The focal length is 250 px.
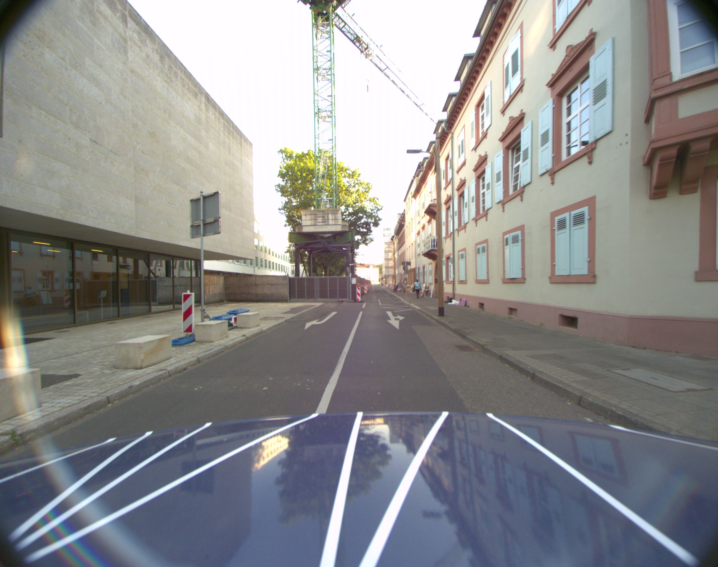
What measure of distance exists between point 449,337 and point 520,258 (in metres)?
3.82

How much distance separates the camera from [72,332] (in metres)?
8.22

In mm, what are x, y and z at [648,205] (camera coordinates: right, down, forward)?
(5420, -1524, 4750)

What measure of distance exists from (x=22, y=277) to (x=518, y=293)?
35.6 metres

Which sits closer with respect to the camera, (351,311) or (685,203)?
(685,203)

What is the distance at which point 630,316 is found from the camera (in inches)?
195

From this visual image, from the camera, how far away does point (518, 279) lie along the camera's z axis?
28.5 feet

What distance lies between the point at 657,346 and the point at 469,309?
8.43 m

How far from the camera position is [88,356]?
5701 millimetres

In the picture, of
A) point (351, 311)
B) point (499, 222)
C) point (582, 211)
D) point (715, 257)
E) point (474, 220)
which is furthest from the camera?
point (351, 311)

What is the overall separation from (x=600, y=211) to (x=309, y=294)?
56.0 feet

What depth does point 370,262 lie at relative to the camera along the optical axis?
48013 mm

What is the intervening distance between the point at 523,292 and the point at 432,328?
323 cm

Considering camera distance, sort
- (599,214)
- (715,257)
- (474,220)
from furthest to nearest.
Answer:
1. (474,220)
2. (599,214)
3. (715,257)

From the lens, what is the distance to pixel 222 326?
6.91 metres

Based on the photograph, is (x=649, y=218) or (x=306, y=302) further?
(x=306, y=302)

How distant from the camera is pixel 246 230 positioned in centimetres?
1547

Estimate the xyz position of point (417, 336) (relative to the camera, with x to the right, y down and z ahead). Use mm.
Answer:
(1760, 1559, 7813)

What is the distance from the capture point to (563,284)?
665 cm

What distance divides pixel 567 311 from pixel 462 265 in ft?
25.5

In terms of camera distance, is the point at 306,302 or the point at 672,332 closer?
the point at 672,332

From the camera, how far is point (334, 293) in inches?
773

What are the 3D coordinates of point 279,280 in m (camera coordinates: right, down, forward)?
(-6.30, -0.48, 19.61)
